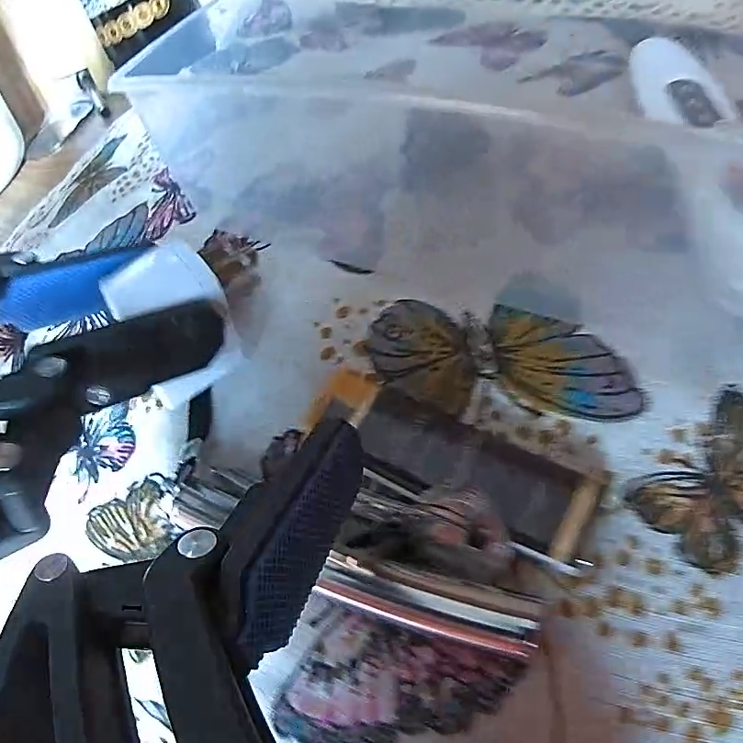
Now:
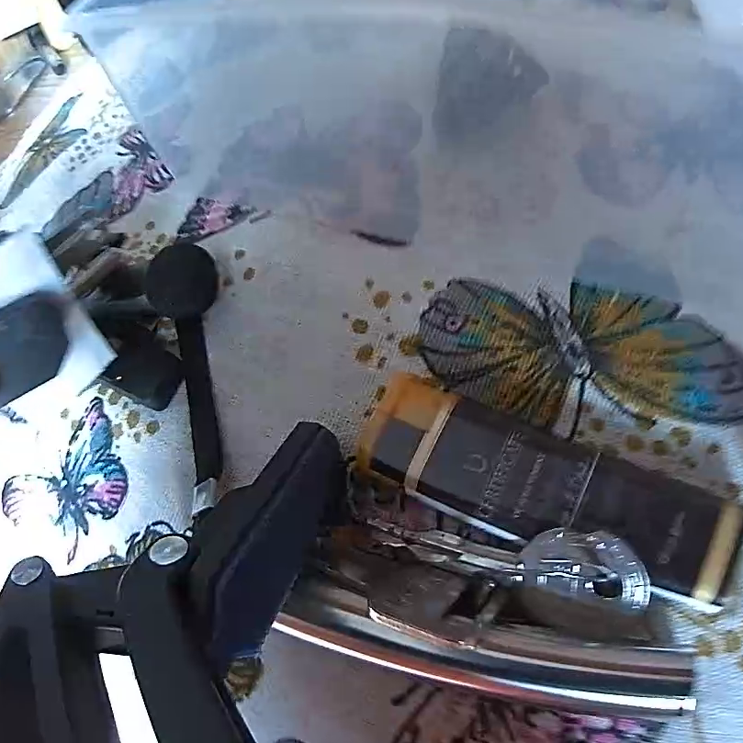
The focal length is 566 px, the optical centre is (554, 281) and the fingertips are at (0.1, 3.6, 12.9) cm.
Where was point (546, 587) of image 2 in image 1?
[427, 532]
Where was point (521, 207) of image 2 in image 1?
[464, 244]
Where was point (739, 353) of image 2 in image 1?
[624, 364]
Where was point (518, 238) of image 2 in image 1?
[459, 269]
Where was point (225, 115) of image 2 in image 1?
[239, 166]
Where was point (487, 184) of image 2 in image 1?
[438, 226]
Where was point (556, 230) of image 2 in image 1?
[489, 263]
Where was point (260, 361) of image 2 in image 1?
[248, 357]
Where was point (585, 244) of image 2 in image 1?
[511, 275]
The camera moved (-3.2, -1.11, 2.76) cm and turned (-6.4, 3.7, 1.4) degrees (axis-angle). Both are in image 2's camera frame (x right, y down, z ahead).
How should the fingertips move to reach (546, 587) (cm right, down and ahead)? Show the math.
Match in image 1: (427, 532)
Lens distortion: too large to triangulate
Depth ≈ 9.1 cm
Right of the camera ≈ -0.1 cm
Down from the camera ≈ 5.5 cm
From the fingertips = (right, down, depth) - fingertips = (-0.1, 5.5, 9.1) - (0.1, 3.6, 12.9) = (-0.2, 1.9, -3.8) cm
Between the fingers? maybe
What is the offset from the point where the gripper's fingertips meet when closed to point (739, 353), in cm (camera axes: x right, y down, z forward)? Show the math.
Match in image 1: (624, 364)
Lens distortion: small
Without the rotation = (624, 364) rotated by (6.4, -3.7, -1.4) degrees = (588, 299)
Disparity in x = 588 - 739 = -151 px
Pixels from centre = 588 - 554 = 34 px
Depth = (focal length · move right - pixels from centre · move ahead) / disparity = (566 · (-3.2) - 34 · 2.76) / (-151) = (-1811.2 - 93.84) / (-151) = -1905.04 / (-151) = 12.6 cm
Right of the camera ≈ 4.3 cm
Down from the camera ≈ 1.7 cm
From the fingertips = (right, down, depth) - fingertips = (4.3, 1.7, 12.6) - (0.1, 3.6, 12.9) = (4.2, -1.9, -0.3) cm
Between the fingers? no
